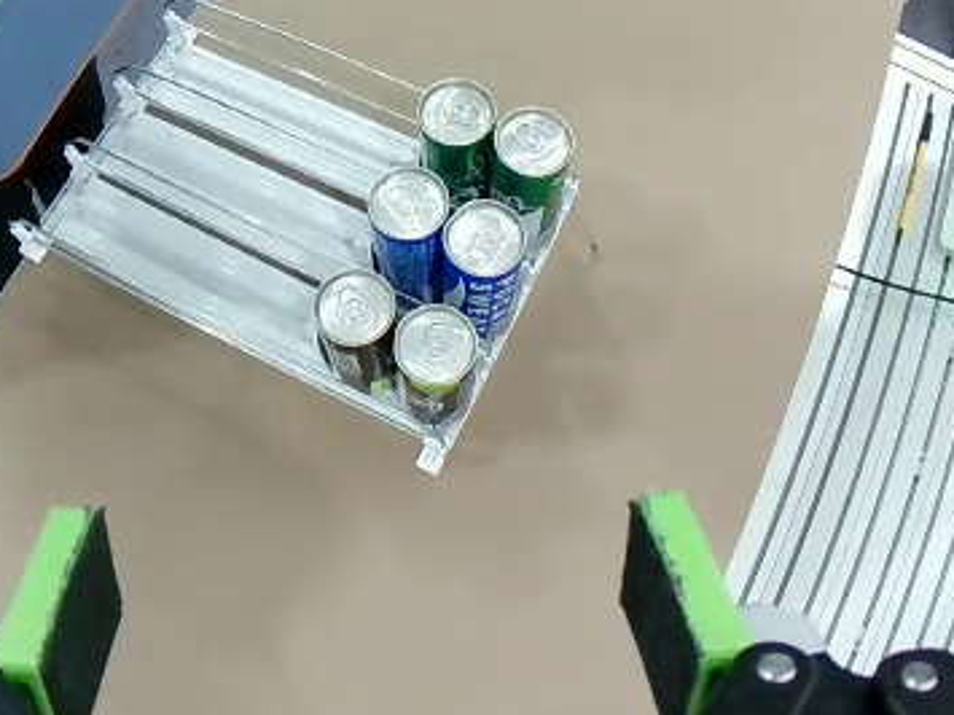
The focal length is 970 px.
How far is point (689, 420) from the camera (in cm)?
67.5
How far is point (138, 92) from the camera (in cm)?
81.2
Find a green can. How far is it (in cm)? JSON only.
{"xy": [455, 108], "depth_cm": 63.1}
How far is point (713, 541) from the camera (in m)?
0.634
